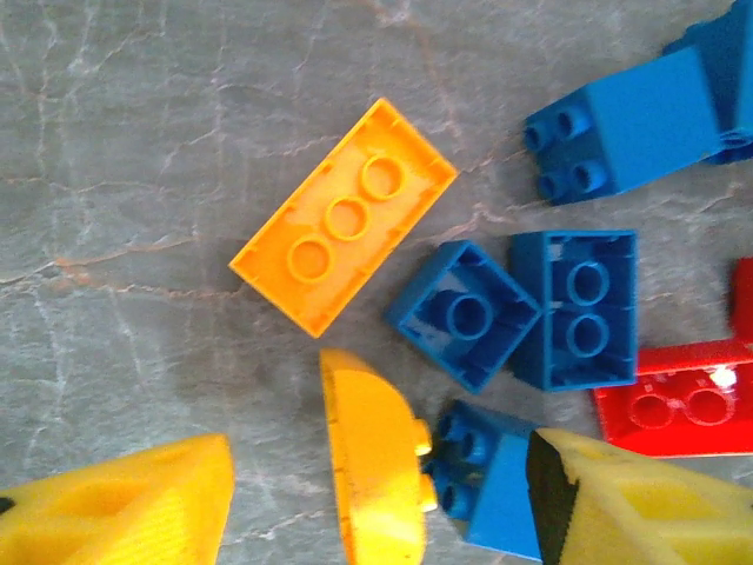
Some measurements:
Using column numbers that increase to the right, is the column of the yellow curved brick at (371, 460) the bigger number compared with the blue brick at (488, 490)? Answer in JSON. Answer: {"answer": "no"}
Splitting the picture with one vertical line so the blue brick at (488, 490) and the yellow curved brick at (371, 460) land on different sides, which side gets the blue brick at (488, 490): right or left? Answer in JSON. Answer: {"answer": "right"}
